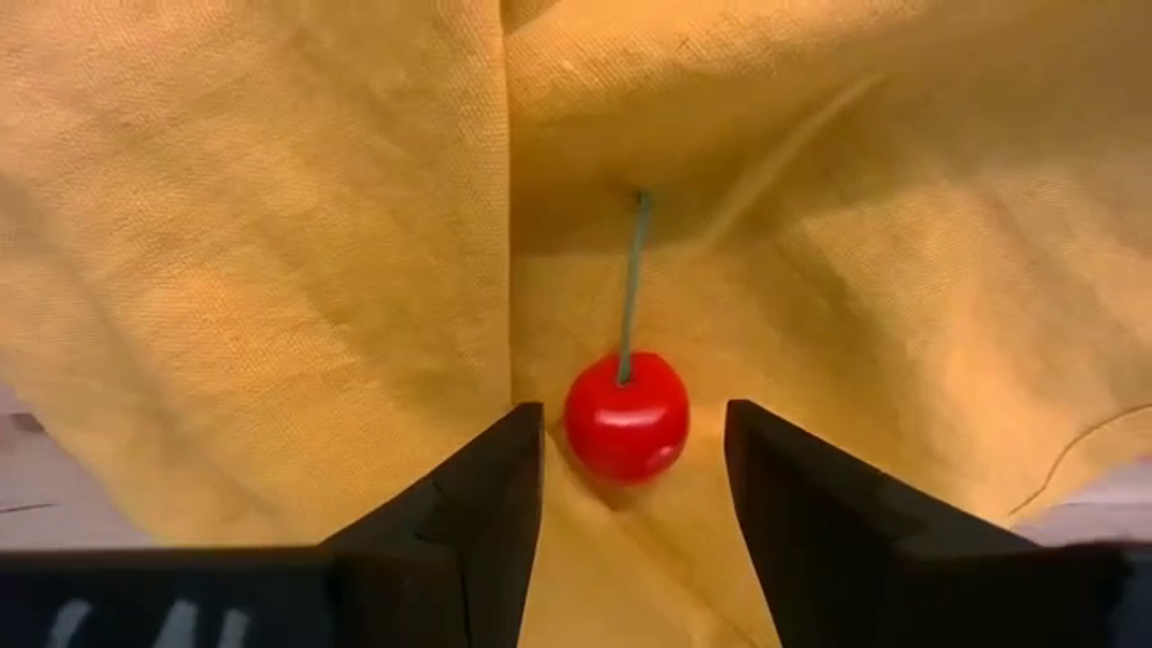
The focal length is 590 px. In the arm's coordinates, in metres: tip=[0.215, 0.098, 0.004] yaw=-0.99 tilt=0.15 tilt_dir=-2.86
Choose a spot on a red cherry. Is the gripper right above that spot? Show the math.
Red cherry: pixel (625, 420)
Going straight down, the gripper lands at: (643, 424)
Gap right in the image ≈ -0.003 m
Gap up in the image ≈ 0.002 m
Image right, in the arm's axes = (cos(yaw), sin(yaw)) = (cos(-0.99), sin(-0.99)) = (0.549, -0.836)
Image up, in the arm's axes = (-sin(yaw), cos(yaw)) = (0.836, 0.549)
Move = gap right × image right + gap up × image up = -0.003 × (0.549, -0.836) + 0.002 × (0.836, 0.549) = (0.000, 0.004) m
New position = tip + move = (0.215, 0.098) + (0.000, 0.004) = (0.215, 0.102) m
Length of the move = √(0.000² + 0.004²) = 0.004 m
Lined up (within 0.02 m)? 0.004 < 0.02, so yes
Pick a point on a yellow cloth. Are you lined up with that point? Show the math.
Yellow cloth: pixel (321, 180)
Going straight down, the gripper lands at: (643, 424)
Gap right in the image ≈ -0.049 m
Gap up in the image ≈ 0.046 m
Image right, in the arm's axes = (cos(yaw), sin(yaw)) = (cos(-0.99), sin(-0.99)) = (0.549, -0.836)
Image up, in the arm's axes = (-sin(yaw), cos(yaw)) = (0.836, 0.549)
Move = gap right × image right + gap up × image up = -0.049 × (0.549, -0.836) + 0.046 × (0.836, 0.549) = (0.012, 0.066) m
New position = tip + move = (0.215, 0.098) + (0.012, 0.066) = (0.227, 0.164) m
Length of the move = √(0.012² + 0.066²) = 0.067 m
Lined up (within 0.02 m)? 0.067 ≥ 0.02, so no
